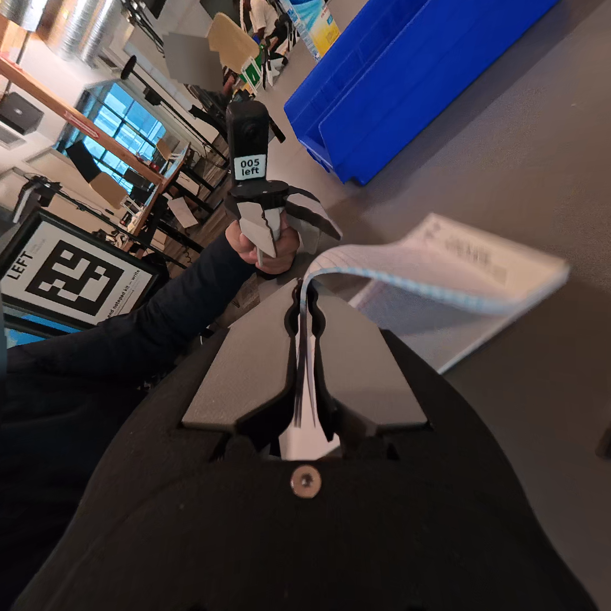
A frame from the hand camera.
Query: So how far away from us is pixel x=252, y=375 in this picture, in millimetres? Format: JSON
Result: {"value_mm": 77}
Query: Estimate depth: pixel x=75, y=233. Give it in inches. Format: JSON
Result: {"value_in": 26.1}
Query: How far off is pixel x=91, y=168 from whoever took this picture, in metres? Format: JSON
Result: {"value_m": 1.951}
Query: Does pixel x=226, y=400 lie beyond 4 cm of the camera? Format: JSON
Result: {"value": true}
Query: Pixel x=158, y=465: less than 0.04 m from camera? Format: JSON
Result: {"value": false}
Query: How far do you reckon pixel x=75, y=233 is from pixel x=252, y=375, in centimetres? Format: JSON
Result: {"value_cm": 85.0}
